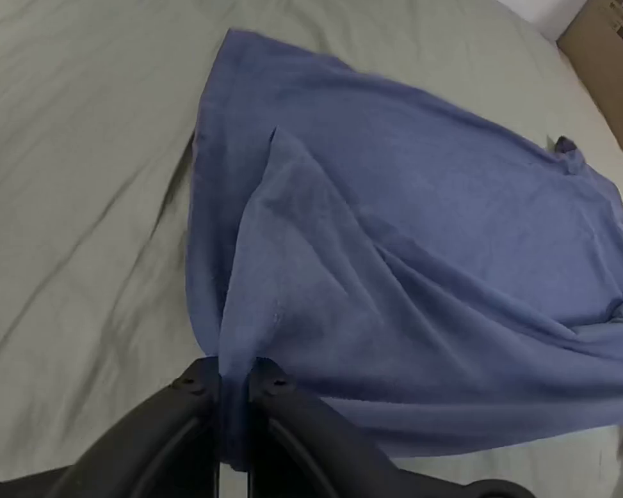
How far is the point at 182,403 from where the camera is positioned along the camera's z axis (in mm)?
79

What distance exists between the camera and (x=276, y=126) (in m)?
0.230

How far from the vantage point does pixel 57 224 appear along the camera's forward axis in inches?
6.59

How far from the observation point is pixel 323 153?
23.5cm

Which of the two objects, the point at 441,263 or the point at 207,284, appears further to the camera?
the point at 441,263

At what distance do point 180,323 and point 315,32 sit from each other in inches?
12.59

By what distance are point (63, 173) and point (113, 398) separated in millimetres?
135

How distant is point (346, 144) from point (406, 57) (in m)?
0.224

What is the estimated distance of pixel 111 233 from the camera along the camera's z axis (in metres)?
0.179

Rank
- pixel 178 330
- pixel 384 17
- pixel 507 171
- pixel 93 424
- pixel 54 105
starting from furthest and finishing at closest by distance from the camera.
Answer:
pixel 384 17, pixel 507 171, pixel 54 105, pixel 178 330, pixel 93 424

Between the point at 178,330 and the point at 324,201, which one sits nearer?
the point at 178,330

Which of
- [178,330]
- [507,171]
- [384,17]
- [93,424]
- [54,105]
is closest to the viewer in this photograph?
[93,424]

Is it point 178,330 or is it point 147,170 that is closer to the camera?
point 178,330

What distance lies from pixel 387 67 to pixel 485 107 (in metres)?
0.149

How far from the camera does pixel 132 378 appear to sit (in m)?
0.155

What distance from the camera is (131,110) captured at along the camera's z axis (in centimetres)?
21.6

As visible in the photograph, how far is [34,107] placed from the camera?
0.187 meters

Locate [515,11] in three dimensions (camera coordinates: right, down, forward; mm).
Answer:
(687, -698, 879)

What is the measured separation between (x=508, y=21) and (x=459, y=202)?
0.814 meters

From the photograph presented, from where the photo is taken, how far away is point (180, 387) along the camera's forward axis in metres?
0.087

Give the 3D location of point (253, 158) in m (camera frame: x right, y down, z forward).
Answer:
(-0.034, -0.054, 0.212)

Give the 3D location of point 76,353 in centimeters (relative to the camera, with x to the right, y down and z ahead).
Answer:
(-11.1, 5.5, 14.7)

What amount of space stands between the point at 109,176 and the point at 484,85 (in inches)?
18.89
